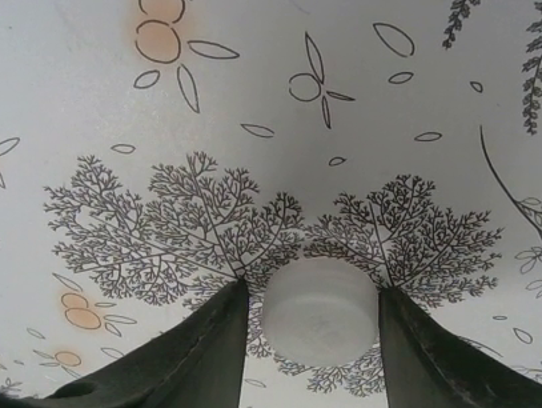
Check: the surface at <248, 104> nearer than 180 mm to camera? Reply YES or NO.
YES.

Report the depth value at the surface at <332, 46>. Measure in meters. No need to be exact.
0.11

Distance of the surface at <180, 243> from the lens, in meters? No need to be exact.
0.14

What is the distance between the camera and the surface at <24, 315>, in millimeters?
172

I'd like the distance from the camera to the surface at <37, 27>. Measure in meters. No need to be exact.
0.11

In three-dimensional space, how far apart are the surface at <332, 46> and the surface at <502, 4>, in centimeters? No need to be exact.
3

